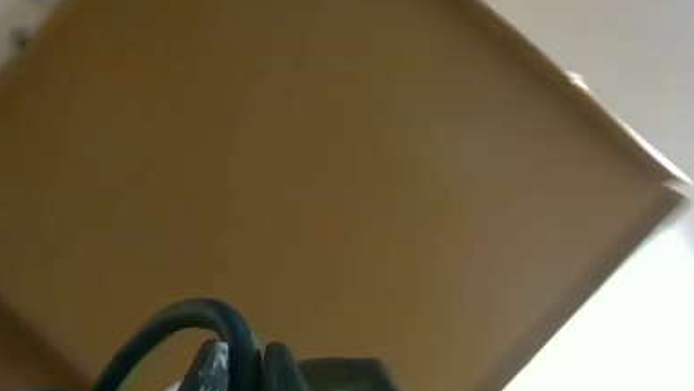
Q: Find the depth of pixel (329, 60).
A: approx. 0.857 m
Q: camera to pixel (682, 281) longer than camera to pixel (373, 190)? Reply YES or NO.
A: YES
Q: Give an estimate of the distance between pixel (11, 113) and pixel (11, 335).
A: approx. 0.330 m
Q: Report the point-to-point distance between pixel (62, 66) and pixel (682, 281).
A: approx. 2.617 m
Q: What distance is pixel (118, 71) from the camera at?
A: approx. 0.837 m
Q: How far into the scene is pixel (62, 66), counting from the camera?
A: approx. 0.831 m
